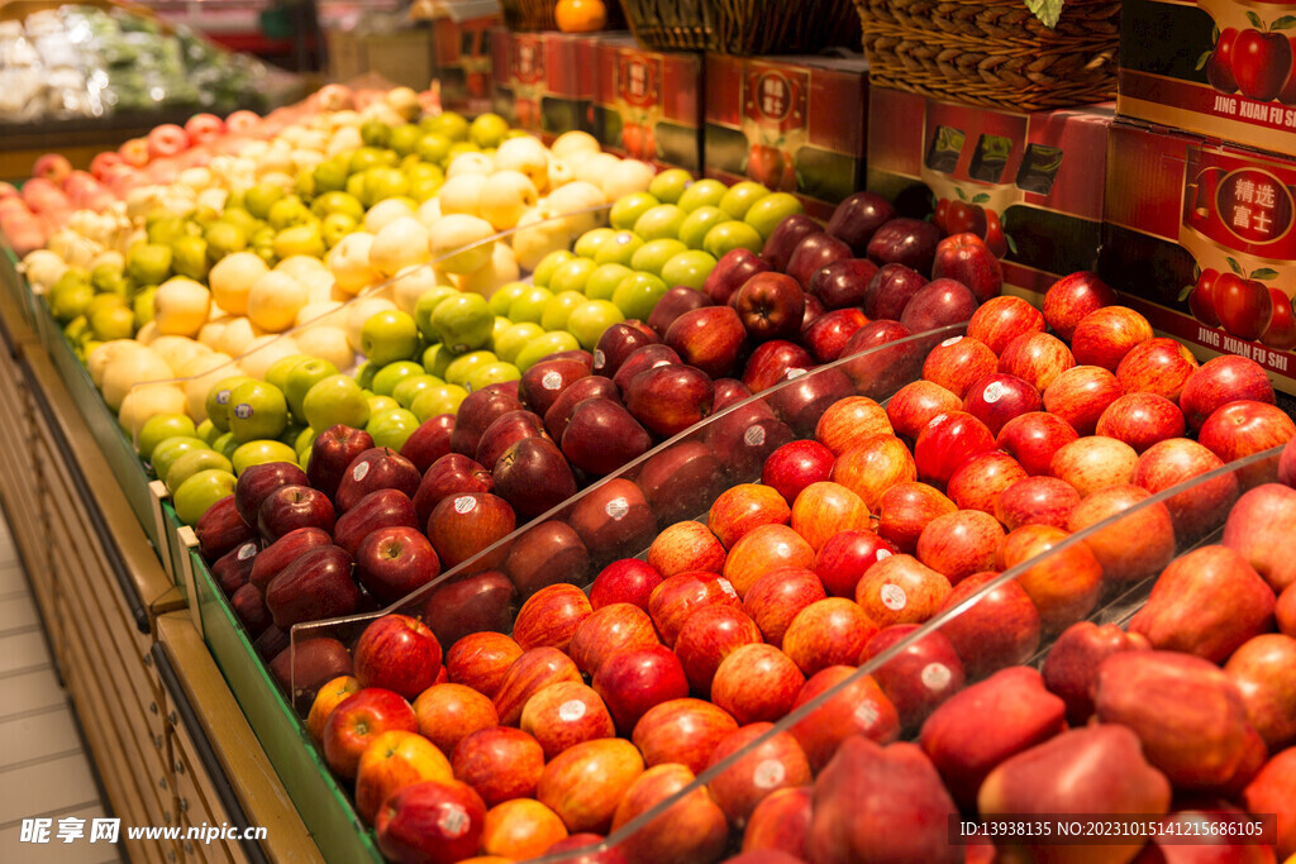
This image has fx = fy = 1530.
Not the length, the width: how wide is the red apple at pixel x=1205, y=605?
0.080 m.
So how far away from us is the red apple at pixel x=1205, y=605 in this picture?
0.837 m.
